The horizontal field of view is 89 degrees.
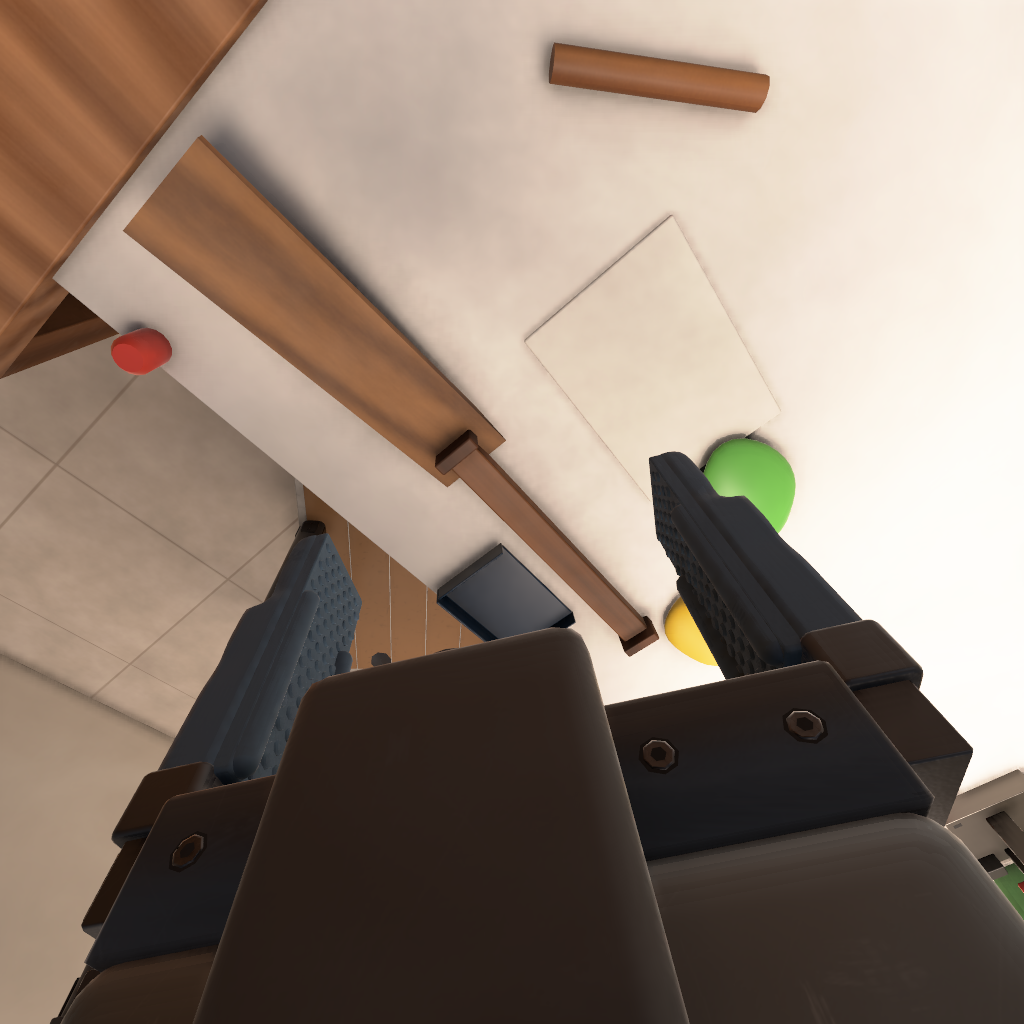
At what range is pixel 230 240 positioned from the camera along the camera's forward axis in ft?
1.035

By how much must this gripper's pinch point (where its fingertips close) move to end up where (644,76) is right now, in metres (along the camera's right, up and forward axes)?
(0.087, 0.278, 0.167)

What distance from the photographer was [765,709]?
0.215 ft

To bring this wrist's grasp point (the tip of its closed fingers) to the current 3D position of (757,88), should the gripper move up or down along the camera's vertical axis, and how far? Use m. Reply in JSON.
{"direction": "up", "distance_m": 0.278}

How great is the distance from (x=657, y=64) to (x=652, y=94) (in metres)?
0.015

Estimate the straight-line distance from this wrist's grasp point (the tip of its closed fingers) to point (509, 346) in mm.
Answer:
298

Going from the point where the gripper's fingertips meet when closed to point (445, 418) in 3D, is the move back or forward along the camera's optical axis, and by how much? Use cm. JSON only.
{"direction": "forward", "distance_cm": 27.3}

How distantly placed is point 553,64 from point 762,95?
137mm

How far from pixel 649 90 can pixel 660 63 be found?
1.4 cm

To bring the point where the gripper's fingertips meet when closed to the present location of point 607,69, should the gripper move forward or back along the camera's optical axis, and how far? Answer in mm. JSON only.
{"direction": "forward", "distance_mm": 164}

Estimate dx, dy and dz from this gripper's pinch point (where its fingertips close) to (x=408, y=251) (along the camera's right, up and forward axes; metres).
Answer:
(-0.071, 0.196, 0.222)

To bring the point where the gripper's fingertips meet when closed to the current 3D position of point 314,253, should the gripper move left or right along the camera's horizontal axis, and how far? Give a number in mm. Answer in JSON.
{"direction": "left", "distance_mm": 121}

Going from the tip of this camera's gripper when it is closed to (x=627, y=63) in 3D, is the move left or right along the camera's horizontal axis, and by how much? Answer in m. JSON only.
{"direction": "right", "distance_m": 0.076}

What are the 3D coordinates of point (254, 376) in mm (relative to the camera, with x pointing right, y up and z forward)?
(-205, 108, 415)

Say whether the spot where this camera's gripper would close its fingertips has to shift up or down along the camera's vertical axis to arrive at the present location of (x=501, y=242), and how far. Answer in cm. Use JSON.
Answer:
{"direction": "up", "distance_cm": 20.4}

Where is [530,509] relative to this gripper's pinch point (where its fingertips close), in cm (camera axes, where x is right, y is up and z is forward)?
(2.2, 0.9, 32.1)

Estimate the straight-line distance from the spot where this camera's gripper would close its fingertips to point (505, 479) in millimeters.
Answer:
306

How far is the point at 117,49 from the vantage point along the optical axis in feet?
1.000

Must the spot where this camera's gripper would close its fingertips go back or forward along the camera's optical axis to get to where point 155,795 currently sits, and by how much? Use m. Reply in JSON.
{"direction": "back", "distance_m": 0.073}

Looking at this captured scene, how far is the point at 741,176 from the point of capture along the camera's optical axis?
375 mm
